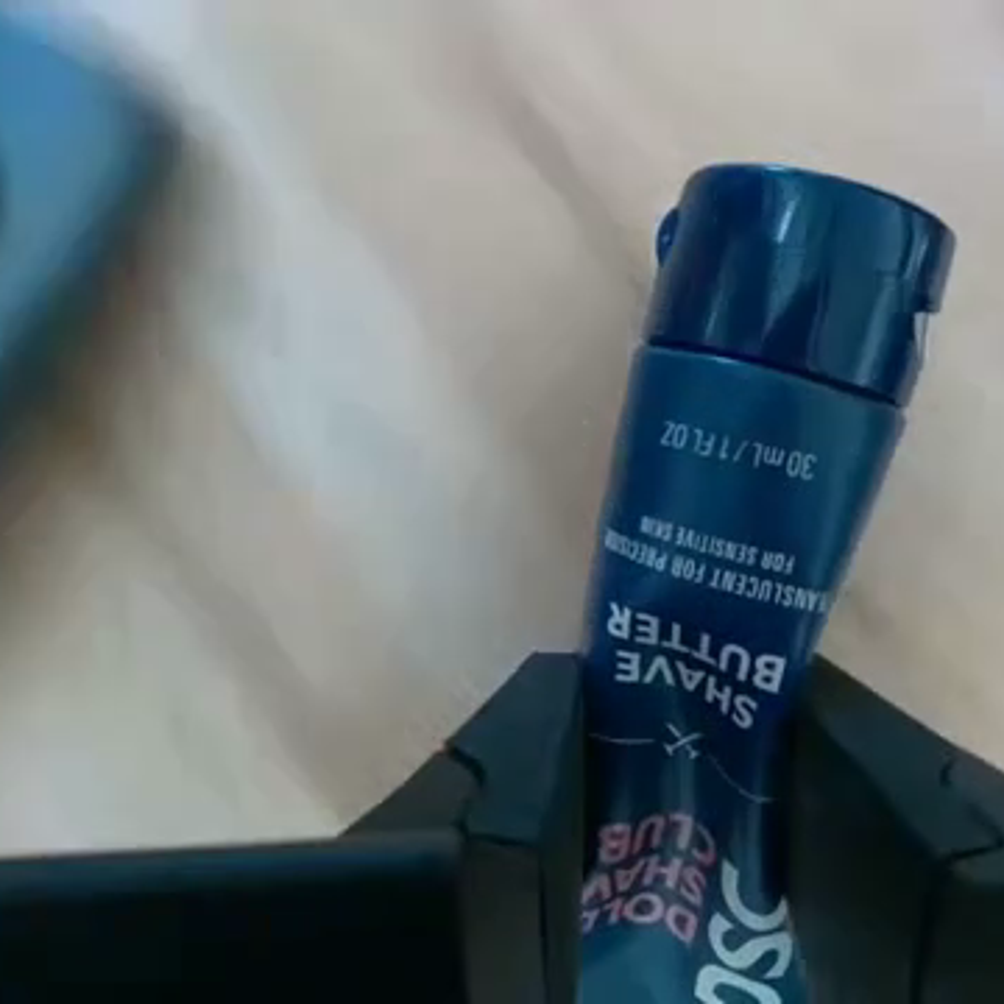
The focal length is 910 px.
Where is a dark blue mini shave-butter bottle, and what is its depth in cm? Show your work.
Location: (801, 260)
Opposite edges: (594, 567), (826, 613)
Apparent size = sqrt((826 - 594)**2 + (613 - 567)**2) = 237 px
Physical size ~ 2.3 cm
Depth = focal length * physical size / apparent size = 910 * 2.3 / 237 = 8.8 cm
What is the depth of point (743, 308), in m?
0.083
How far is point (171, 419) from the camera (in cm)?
11.3
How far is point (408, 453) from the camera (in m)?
0.116
